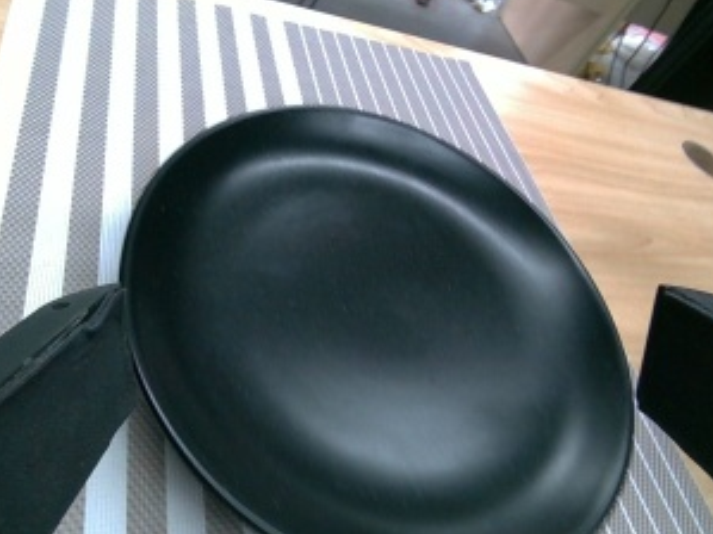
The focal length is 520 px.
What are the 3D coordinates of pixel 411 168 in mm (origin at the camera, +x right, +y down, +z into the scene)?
(29, -53, 279)

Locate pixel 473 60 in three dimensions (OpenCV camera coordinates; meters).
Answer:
(0.093, -0.164, 0.416)

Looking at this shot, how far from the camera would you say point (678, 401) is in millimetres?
82

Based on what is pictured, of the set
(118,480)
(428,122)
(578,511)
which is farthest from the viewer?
(428,122)

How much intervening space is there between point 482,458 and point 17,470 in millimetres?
179

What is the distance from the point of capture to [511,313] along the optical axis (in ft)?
0.845

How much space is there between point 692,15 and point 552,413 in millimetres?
1526

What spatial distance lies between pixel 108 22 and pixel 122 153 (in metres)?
0.100

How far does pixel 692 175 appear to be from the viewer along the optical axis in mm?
445

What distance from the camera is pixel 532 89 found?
427 mm

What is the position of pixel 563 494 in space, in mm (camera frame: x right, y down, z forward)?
(77, 84, 193)

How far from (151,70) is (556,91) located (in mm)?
330

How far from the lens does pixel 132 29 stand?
27.8 cm

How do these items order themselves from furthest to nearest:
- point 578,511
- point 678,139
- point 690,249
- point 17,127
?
point 678,139 → point 690,249 → point 17,127 → point 578,511

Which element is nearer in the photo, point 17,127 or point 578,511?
point 578,511

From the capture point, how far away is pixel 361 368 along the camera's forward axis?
0.208m

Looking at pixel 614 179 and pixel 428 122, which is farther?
pixel 614 179

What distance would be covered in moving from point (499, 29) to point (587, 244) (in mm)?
1992

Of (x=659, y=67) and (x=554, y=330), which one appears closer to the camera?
(x=554, y=330)

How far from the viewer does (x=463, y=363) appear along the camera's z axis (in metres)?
0.230

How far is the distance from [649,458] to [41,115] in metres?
0.315

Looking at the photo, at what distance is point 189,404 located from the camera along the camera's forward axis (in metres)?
0.166

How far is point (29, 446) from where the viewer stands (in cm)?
6.0
